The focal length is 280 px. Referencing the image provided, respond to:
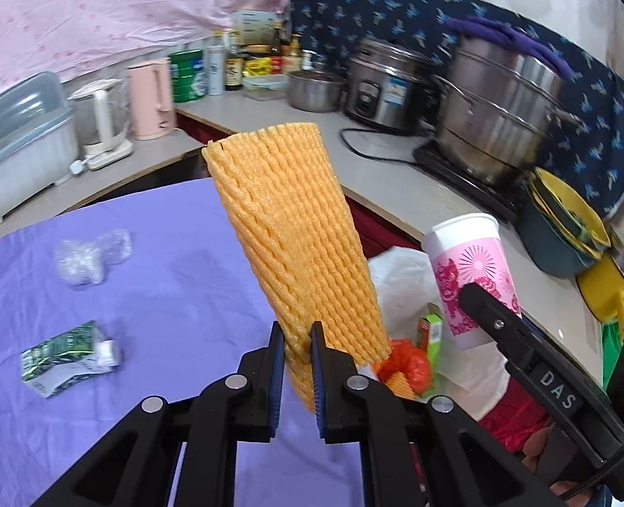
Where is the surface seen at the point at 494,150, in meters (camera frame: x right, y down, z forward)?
(0.377, -0.210, 0.447)

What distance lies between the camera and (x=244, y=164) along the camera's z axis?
0.104 m

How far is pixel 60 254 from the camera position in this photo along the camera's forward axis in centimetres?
26.2

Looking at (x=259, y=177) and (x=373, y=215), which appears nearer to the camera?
(x=259, y=177)

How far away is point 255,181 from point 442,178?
59.8cm

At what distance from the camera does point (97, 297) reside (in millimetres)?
292

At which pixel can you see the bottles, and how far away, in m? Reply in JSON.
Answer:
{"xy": [233, 62], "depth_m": 0.808}

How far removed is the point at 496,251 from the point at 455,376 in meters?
0.329

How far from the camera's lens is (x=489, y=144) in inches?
17.51

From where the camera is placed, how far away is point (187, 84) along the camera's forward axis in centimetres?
73.2

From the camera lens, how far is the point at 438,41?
628 millimetres

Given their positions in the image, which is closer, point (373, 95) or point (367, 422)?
point (367, 422)

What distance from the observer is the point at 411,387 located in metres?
0.358

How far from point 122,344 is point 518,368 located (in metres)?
0.365

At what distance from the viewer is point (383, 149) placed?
63.5 cm

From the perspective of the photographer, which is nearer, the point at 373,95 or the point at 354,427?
the point at 354,427

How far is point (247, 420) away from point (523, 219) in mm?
632

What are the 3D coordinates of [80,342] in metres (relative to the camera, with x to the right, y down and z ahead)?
(-0.238, 0.093, 0.199)
